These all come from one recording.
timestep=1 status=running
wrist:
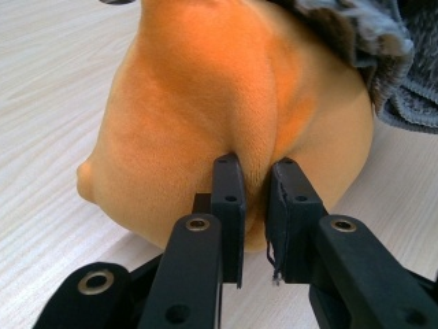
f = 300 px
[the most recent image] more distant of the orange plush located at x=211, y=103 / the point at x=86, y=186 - The point at x=86, y=186
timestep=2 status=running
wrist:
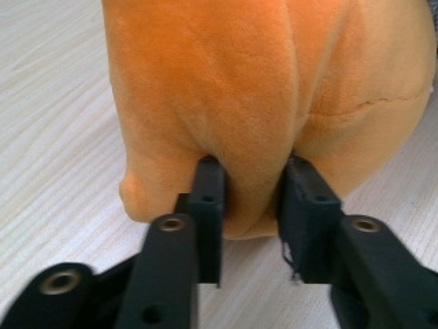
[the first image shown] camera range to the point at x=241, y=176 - 91 mm
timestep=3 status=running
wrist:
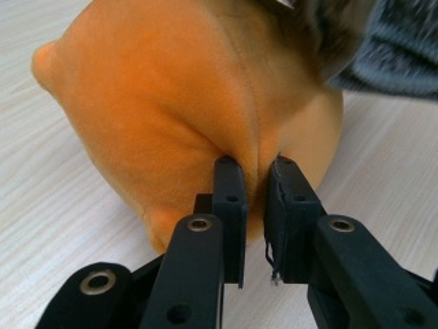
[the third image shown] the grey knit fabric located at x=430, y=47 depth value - 94 mm
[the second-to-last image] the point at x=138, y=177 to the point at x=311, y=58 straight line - 74 mm
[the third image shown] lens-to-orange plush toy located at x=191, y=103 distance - 101 mm
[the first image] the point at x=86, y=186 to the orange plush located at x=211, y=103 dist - 88 mm
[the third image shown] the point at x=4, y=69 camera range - 258 mm
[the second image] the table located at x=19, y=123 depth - 197 mm
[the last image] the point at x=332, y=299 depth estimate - 68 mm
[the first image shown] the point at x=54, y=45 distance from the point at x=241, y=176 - 280 mm
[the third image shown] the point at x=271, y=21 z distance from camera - 118 mm
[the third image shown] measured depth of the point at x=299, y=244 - 78 mm
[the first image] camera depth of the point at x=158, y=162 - 105 mm
